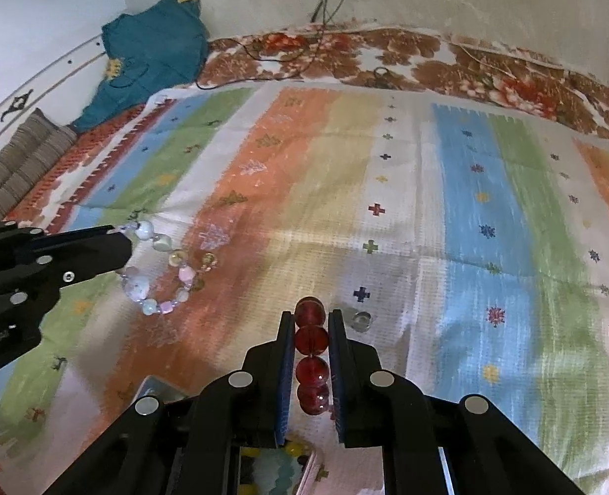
1. Distance of the surface at (333, 289) from the lens?
Roughly 31 cm
2. Distance of the surface at (527, 388) from the lens?
Roughly 21 cm
3. Distance of the surface at (404, 79) from the lens?
Roughly 60 cm
4. Distance of the surface at (389, 121) from the lens?
Roughly 49 cm
5. Distance of the surface at (265, 114) from the lens?
Roughly 54 cm
6. Distance of the surface at (403, 225) from the lens?
Roughly 34 cm
7. For this image, determine the depth of the surface at (555, 120).
Roughly 48 cm
